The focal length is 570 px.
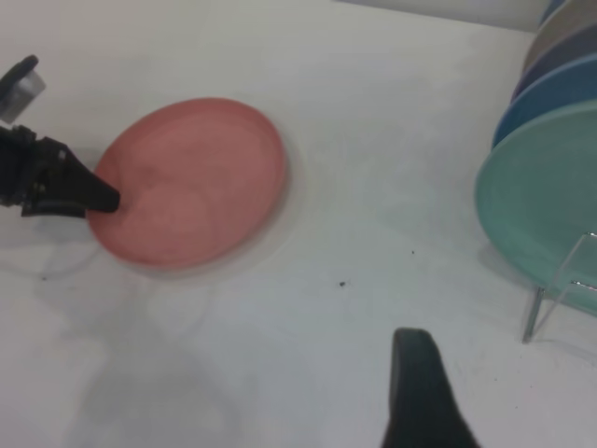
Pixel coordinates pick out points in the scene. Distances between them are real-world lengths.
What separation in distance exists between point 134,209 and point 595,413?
1.407 feet

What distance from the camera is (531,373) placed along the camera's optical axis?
0.409m

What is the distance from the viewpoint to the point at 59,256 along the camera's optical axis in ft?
1.838

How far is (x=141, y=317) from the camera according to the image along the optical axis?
0.503 metres

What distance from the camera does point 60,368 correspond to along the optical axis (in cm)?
49.3

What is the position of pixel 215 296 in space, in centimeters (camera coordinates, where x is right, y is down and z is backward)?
(-6.9, 5.9, -49.8)

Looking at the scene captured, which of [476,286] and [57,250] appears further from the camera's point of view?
[57,250]

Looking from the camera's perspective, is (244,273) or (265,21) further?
(265,21)

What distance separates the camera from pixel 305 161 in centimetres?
55.8

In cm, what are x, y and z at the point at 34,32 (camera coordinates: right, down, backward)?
(-35.2, -26.8, -78.1)

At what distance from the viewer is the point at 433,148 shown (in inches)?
20.97

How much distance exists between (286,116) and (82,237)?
24.1 centimetres

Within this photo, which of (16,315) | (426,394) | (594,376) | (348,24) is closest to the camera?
(426,394)

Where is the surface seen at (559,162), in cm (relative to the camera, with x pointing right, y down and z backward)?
(14.8, -3.7, -32.0)

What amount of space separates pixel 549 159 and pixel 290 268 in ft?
0.791

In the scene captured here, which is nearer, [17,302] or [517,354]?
[517,354]

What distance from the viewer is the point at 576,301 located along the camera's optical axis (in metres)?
0.419

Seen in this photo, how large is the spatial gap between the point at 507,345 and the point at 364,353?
0.347 feet

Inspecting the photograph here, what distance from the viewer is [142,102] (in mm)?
657

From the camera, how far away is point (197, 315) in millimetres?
492

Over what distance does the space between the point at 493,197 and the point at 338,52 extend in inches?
12.73

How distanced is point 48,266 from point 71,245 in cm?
2.9

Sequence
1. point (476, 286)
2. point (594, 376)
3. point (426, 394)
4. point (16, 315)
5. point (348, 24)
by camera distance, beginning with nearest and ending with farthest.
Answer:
1. point (426, 394)
2. point (594, 376)
3. point (476, 286)
4. point (16, 315)
5. point (348, 24)
